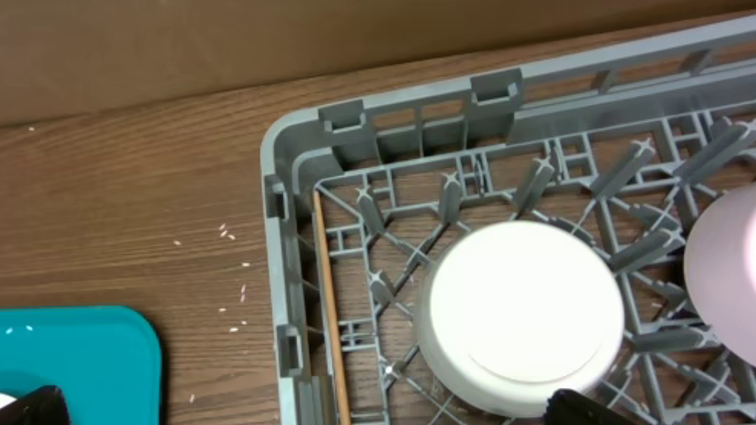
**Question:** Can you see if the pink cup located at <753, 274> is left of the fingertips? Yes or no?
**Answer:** No

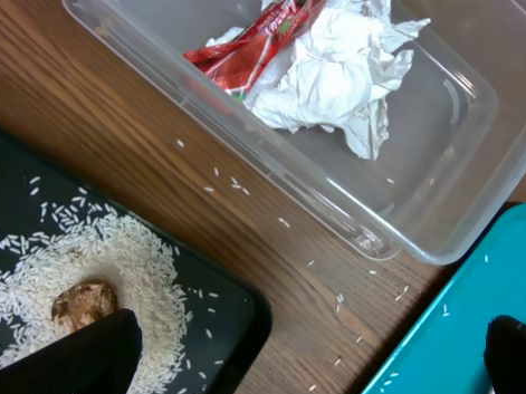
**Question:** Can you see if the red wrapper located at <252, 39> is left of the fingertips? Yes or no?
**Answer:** Yes

